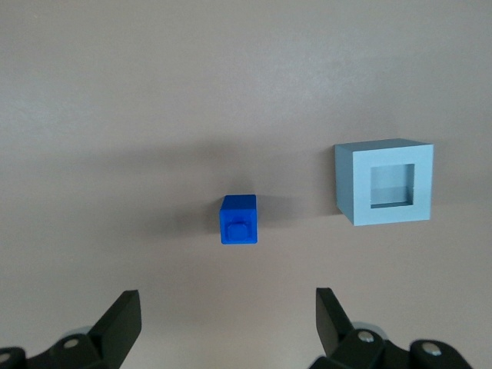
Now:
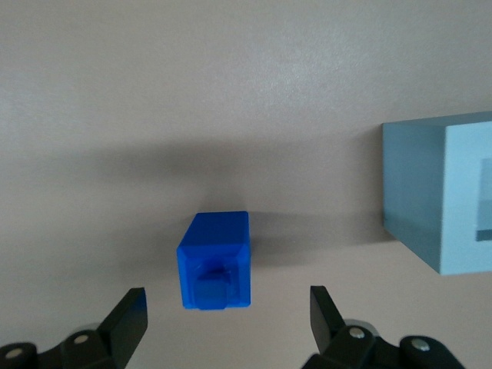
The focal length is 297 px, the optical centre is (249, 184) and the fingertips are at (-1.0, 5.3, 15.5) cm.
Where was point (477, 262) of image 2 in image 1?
[371, 220]
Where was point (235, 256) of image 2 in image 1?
[250, 216]
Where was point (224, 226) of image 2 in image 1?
[242, 201]
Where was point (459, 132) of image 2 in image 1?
[358, 155]
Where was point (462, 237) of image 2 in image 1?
[363, 206]
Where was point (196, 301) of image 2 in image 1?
[229, 238]
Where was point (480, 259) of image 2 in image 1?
[373, 217]
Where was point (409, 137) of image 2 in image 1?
[343, 154]
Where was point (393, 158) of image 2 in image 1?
[338, 165]
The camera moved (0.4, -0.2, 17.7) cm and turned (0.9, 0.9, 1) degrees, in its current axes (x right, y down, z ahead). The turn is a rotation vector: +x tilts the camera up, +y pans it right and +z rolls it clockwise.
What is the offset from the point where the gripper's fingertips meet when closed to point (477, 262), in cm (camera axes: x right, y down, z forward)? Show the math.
Match in image 1: (371, 220)
Lens distortion: small
With the camera's turn undone = (371, 220) rotated by (-0.9, -0.9, -1) degrees = (366, 222)
Disparity in x = 366 - 477 = -111 px
Pixels from centre = 366 - 249 = 117 px
Depth = (focal length · move right - pixels from centre · move ahead) / disparity = (297 · 0.4 - 117 · 17.7) / (-111) = (118.8 - 2070.9) / (-111) = -1952.1 / (-111) = 17.6 cm
Right of the camera ≈ 13.7 cm
Down from the camera ≈ 4.7 cm
Offset = (right, down, depth) - fingertips = (13.7, 4.7, 17.6) - (-1.0, 5.3, 15.5) = (14.7, -0.6, 2.1) cm
Between the fingers? no
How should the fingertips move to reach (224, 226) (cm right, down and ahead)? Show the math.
Match in image 1: (242, 201)
Lens distortion: small
With the camera's turn undone = (242, 201) rotated by (-0.9, -0.9, -1) degrees = (238, 206)
Disparity in y = 206 - 226 = -20 px
Pixels from centre = 206 - 184 = 22 px
Depth = (focal length · move down - pixels from centre · move ahead) / disparity = (297 · (-0.2) - 22 · 17.7) / (-20) = (-59.4 - 389.4) / (-20) = -448.8 / (-20) = 22.4 cm
Right of the camera = (x - centre x) · depth / focal length = (224 - 249) · 22.4 / 297 = -1.9 cm
Down from the camera = (y - centre y) · depth / focal length = (226 - 184) · 22.4 / 297 = 3.2 cm
Offset = (right, down, depth) - fingertips = (-1.9, 3.2, 22.4) - (-1.0, 5.3, 15.5) = (-0.9, -2.1, 6.9) cm
Between the fingers? no
